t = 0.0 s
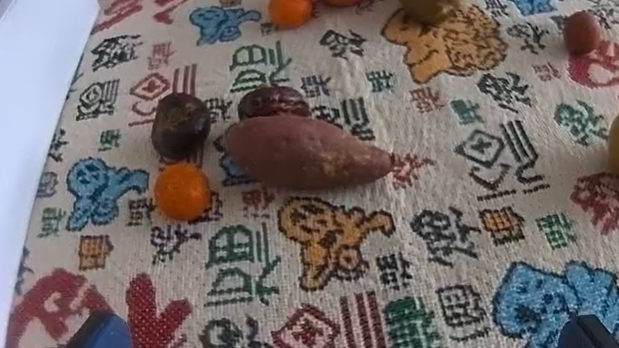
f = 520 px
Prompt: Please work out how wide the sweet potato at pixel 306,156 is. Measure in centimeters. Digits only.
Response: 3.9

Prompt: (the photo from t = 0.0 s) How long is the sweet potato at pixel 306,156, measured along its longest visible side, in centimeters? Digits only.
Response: 9.3

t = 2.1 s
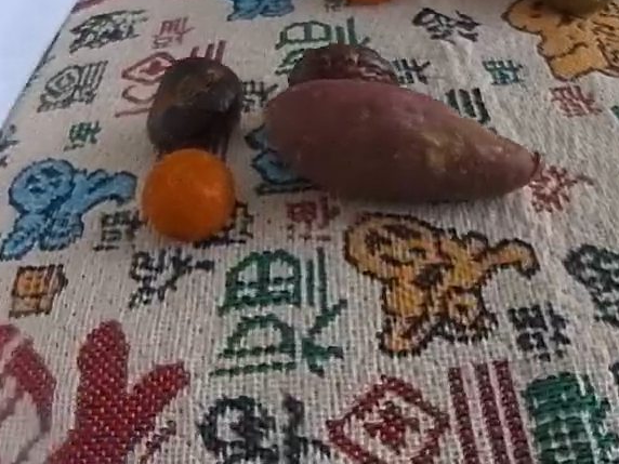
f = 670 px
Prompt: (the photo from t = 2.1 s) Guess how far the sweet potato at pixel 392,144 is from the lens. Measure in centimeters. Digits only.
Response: 20.7

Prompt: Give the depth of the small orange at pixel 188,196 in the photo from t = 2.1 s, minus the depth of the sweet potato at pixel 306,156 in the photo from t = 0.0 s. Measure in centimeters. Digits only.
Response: -6.4

